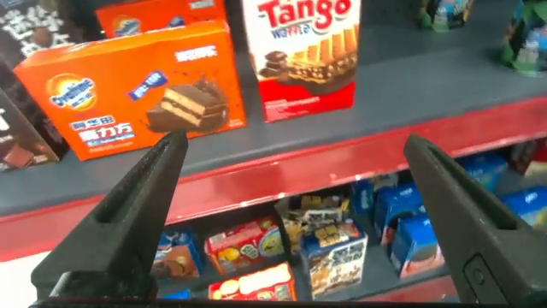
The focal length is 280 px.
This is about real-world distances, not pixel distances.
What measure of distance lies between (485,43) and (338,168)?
0.31 m

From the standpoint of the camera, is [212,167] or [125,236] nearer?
[125,236]

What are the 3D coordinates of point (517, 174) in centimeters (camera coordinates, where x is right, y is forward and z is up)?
(65.3, 73.8, -4.5)

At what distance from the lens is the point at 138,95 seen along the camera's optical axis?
25.5 centimetres

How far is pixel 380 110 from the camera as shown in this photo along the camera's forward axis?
0.964 feet

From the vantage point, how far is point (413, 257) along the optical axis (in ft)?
1.72

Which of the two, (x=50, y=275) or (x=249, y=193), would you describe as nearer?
(x=50, y=275)

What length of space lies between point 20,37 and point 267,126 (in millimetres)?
368

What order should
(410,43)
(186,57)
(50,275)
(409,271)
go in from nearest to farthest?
(50,275)
(186,57)
(410,43)
(409,271)

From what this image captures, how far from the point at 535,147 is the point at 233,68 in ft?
2.70

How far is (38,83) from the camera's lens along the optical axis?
0.763 ft

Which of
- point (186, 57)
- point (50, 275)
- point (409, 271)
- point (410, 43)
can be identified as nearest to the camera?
point (50, 275)

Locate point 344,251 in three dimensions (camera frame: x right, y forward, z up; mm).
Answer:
(125, 481, -162)

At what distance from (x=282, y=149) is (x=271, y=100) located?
0.05 m

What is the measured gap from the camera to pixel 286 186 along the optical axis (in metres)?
0.27

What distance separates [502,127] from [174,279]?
642mm

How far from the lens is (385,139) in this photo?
27.0cm

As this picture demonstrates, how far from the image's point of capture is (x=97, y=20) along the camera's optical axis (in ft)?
1.39

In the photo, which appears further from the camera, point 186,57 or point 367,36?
point 367,36

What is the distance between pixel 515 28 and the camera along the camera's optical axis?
30.5cm

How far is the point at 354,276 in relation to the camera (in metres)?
0.55

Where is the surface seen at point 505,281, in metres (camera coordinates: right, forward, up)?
(0.058, 0.069, -0.031)

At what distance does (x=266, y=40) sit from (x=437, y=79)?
21.8 centimetres
